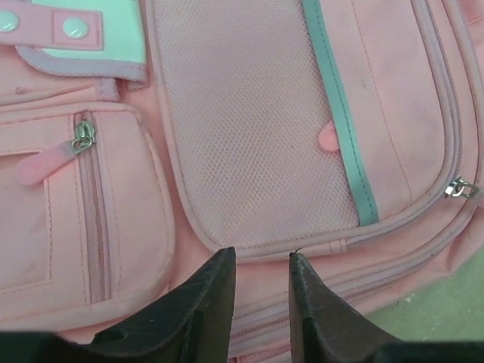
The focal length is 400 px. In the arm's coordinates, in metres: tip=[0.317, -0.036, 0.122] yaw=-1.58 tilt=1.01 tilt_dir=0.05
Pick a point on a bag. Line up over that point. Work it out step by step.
Bag: at (366, 107)
Going straight down, the gripper lands at: (273, 264)
Offset right in the image: about 0.048 m
Offset up in the image: about 0.081 m
Image right, in the arm's axes = (cos(yaw), sin(yaw)) = (cos(-1.58), sin(-1.58)) = (-0.009, -1.000)
Image up, in the arm's axes = (-sin(yaw), cos(yaw)) = (1.000, -0.009)
Move = offset right * image right + offset up * image up = 0.048 * (-0.009, -1.000) + 0.081 * (1.000, -0.009) = (0.081, -0.049) m
Goal = tip + move = (0.317, -0.036) + (0.081, -0.049) = (0.398, -0.085) m
Length of the move = sqrt(0.081^2 + (-0.049)^2) = 0.095 m
Lined up already (within 0.02 m)? 0.095 >= 0.02, so no
